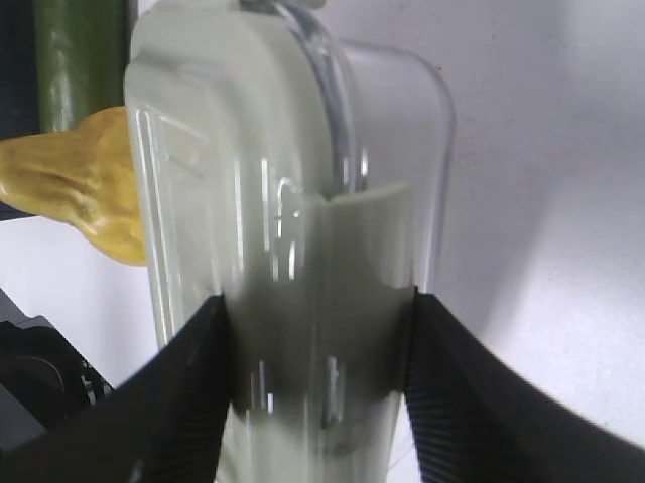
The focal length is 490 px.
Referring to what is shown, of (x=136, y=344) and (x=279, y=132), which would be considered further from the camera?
(x=136, y=344)

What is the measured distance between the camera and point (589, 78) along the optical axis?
4.86 inches

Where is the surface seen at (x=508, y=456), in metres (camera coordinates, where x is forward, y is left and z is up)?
(0.060, -0.022, -0.028)

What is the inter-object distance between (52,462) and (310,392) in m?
0.054

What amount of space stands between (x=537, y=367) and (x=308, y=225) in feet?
0.319

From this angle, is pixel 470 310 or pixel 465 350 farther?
pixel 470 310

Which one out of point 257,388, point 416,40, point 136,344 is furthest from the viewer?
point 136,344

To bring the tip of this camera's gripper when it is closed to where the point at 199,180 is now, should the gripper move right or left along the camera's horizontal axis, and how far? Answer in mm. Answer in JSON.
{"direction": "left", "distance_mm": 28}

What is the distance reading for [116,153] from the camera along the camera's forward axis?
0.680ft

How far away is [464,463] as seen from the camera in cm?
7.5

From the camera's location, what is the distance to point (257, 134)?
95mm

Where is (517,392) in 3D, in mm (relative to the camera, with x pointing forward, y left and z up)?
(77, -30, -26)

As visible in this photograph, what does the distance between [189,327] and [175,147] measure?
45 mm

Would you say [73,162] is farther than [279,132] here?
Yes

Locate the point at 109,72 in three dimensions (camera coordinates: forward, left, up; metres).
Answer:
(0.269, 0.116, 0.081)

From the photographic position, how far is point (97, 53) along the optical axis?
0.864ft

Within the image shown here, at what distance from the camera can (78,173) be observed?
0.205m

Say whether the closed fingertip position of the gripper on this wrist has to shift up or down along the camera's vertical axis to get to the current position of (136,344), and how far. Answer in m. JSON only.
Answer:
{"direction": "down", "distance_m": 0.058}

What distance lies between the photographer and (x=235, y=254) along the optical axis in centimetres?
10.5

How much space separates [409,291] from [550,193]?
0.058 metres

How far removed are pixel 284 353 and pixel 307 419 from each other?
1.5cm

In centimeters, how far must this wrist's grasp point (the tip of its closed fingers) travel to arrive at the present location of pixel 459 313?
6.2

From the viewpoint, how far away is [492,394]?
0.076m

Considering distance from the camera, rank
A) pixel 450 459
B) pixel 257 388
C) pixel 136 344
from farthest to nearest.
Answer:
pixel 136 344
pixel 257 388
pixel 450 459

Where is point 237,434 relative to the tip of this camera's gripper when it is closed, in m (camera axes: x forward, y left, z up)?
(0.001, 0.020, -0.027)

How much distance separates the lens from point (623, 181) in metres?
0.123
